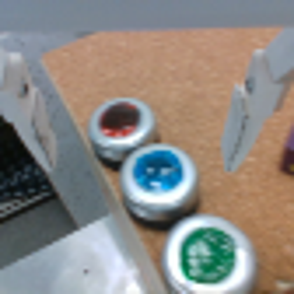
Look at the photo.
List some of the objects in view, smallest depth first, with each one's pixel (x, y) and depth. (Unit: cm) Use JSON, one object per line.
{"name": "silver button with green top", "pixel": [201, 253], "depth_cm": 26.2}
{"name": "silver button with blue top", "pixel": [159, 180], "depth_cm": 30.4}
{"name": "silver button with red top", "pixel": [120, 127], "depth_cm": 35.0}
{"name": "black keyboard", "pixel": [22, 183], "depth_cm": 191.0}

